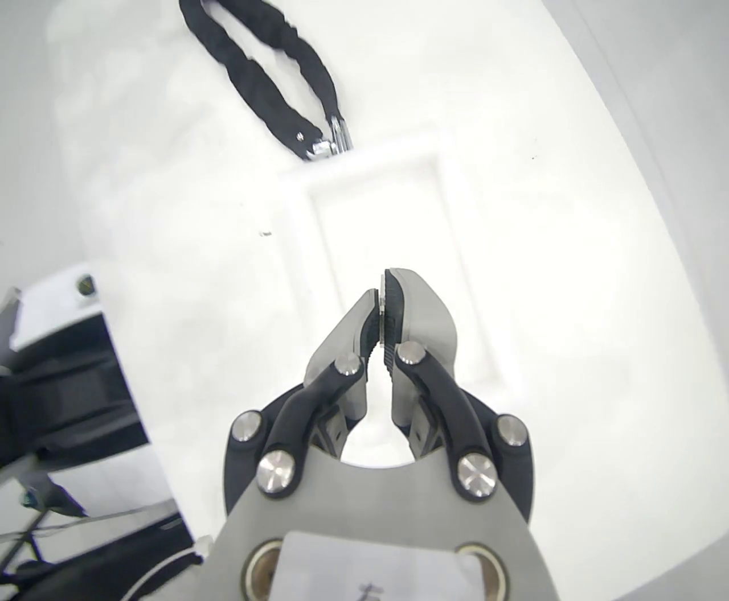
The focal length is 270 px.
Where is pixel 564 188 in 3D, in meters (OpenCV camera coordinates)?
(0.193, -0.100, 0.255)

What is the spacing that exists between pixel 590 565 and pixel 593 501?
74 mm

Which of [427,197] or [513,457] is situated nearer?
[513,457]

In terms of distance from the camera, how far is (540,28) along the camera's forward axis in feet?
0.85

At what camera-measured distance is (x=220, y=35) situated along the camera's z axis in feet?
0.90

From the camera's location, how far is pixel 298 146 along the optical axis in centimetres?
27.1

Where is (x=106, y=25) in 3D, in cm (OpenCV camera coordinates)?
(-33.0, -34.2, 29.6)

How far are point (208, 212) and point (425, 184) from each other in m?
0.23

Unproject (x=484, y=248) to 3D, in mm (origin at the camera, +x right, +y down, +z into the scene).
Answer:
(116, -42, 262)

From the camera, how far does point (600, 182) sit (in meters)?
0.25

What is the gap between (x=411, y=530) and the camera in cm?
5.0

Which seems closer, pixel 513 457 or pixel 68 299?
pixel 513 457

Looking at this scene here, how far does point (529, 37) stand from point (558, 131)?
0.11m

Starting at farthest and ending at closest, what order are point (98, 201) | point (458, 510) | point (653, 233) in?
1. point (98, 201)
2. point (653, 233)
3. point (458, 510)

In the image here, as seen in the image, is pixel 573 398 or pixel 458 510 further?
pixel 573 398

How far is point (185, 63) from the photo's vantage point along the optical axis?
0.956 feet

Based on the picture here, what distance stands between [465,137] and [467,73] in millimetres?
69

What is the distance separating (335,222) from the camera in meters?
0.27

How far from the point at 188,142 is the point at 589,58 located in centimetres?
43.1

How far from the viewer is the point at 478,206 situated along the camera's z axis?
0.865 feet

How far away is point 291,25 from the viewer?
28.4 centimetres

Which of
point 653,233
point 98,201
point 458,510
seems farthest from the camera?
point 98,201

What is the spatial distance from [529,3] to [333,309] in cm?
38.4
